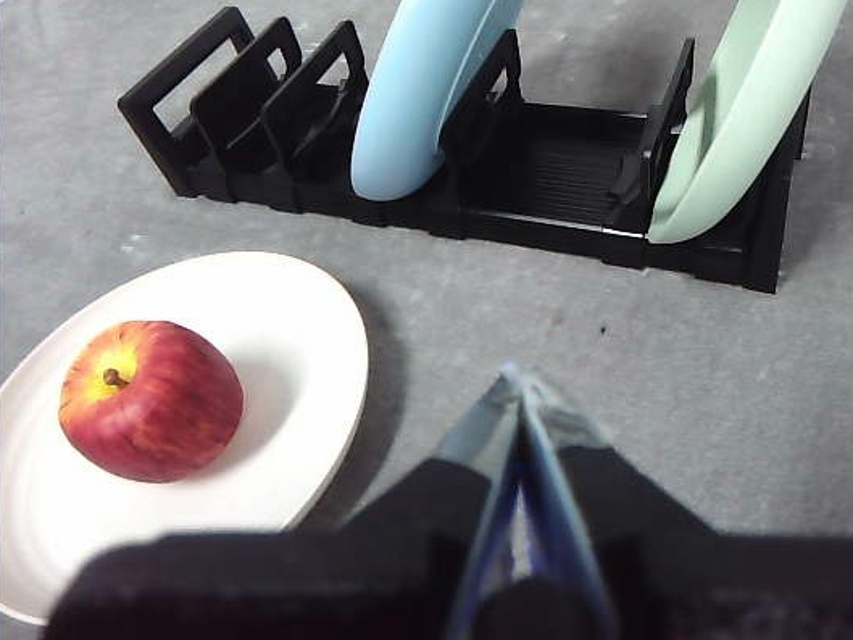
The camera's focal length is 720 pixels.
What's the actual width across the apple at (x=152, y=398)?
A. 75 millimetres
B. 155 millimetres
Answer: A
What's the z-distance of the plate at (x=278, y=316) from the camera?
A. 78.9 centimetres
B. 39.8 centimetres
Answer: B
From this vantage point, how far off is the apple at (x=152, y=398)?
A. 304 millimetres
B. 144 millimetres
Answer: A
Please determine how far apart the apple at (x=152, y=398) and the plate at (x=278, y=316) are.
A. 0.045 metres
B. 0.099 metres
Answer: B
